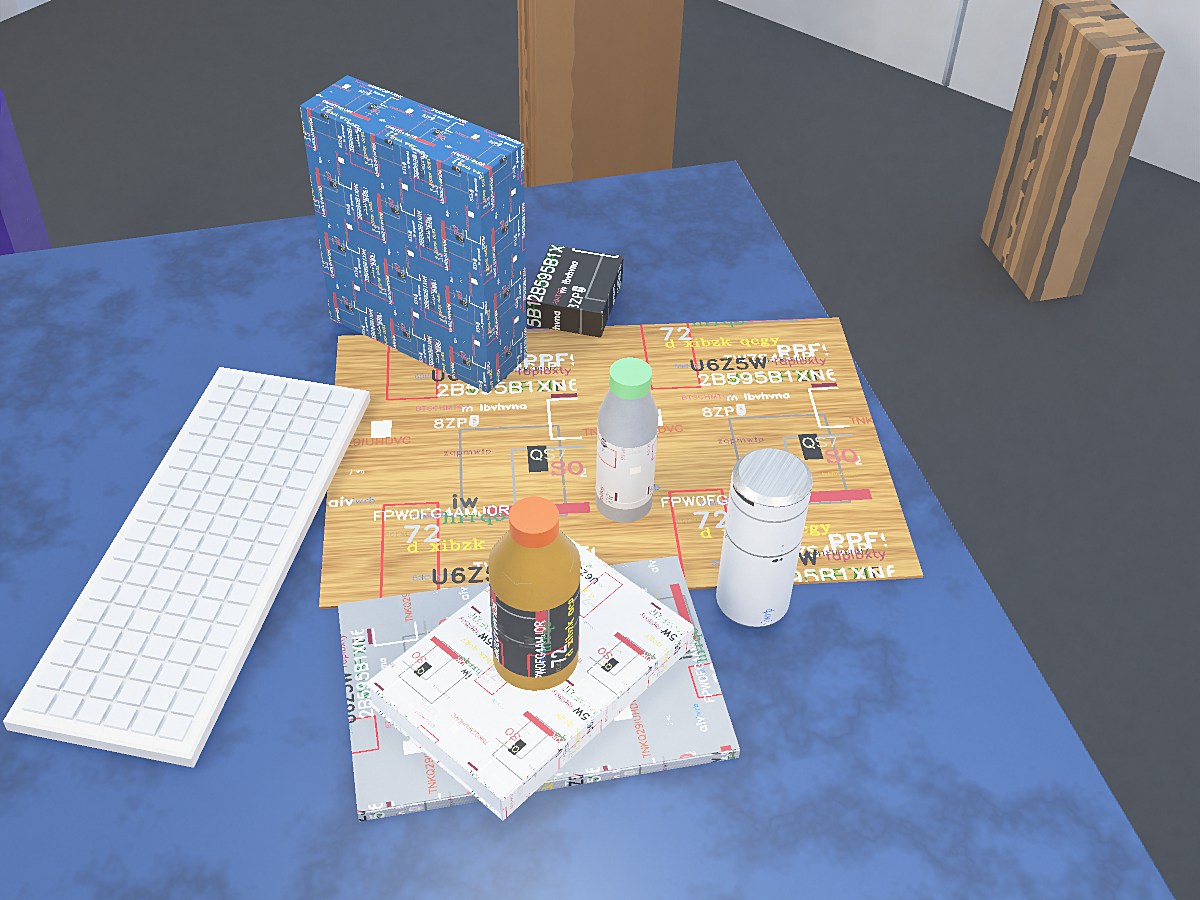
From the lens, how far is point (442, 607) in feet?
3.221

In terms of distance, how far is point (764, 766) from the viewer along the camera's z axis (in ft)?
2.988

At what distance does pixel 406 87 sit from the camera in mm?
3256

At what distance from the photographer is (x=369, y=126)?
1.049 m

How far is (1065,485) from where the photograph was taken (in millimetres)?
2383

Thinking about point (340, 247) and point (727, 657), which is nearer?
point (727, 657)

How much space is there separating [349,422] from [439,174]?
21.5 cm

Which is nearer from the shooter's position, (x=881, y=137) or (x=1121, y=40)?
(x=1121, y=40)

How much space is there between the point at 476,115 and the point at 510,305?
2.162 metres

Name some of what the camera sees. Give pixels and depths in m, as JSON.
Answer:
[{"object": "book", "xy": [514, 722], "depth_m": 0.887}, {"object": "bottle", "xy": [535, 598], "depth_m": 0.838}]

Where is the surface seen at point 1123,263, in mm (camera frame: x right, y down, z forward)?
(1072, -382, 2839)

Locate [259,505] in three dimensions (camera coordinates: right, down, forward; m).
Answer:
(-0.255, 0.042, 1.037)

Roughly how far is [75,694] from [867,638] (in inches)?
21.37

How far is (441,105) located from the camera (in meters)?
3.204

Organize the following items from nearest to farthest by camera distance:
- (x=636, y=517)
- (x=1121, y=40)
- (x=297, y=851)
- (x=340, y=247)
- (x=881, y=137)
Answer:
(x=297, y=851) < (x=636, y=517) < (x=340, y=247) < (x=1121, y=40) < (x=881, y=137)

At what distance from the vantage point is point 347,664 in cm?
94.5

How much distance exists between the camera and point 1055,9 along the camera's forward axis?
248.4cm

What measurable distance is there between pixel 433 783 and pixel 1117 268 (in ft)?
7.673
